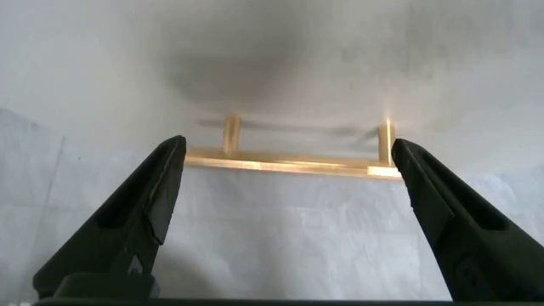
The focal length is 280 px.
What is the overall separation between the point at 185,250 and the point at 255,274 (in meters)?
0.156

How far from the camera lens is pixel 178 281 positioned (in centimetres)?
56.9

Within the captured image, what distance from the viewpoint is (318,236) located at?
0.600m

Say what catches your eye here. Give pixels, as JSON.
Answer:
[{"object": "handle", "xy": [293, 164]}]

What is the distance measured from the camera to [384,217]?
609 mm

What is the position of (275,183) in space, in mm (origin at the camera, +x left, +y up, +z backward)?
(-11, -71, -606)

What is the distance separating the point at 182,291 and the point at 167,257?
0.258 ft

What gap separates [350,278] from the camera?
0.577 meters

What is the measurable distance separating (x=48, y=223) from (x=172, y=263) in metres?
0.292

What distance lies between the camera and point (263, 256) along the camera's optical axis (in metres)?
0.590

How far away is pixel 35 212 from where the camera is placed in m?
0.609

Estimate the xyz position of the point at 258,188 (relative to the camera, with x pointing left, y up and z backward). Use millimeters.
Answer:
(26, -84, -612)

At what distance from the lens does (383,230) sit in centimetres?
60.3

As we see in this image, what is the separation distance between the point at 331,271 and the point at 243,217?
8.66 inches

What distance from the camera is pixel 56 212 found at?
1.996 feet
